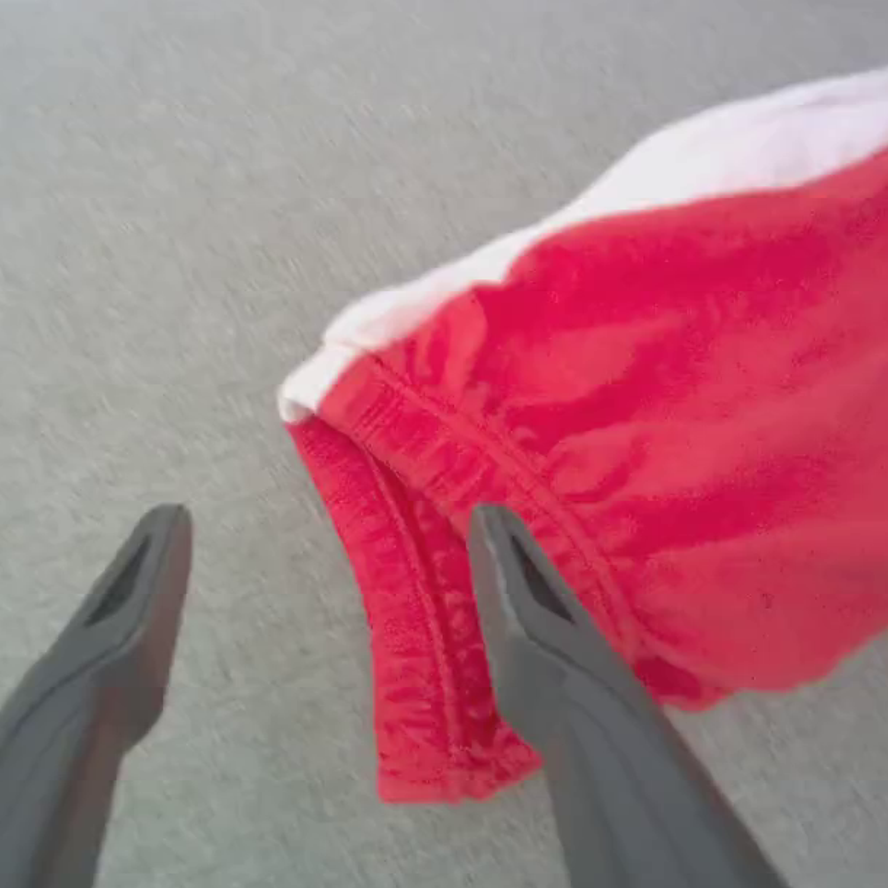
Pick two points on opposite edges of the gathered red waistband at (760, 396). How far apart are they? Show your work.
Actual span ≈ 15.0 cm
Opposite edges: (634, 153), (882, 631)
Span in the image = √((882 − 634)² + (631 − 153)²) = 539 px
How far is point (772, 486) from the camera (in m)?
0.167
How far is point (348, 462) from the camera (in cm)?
16.6
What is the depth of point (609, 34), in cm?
29.2
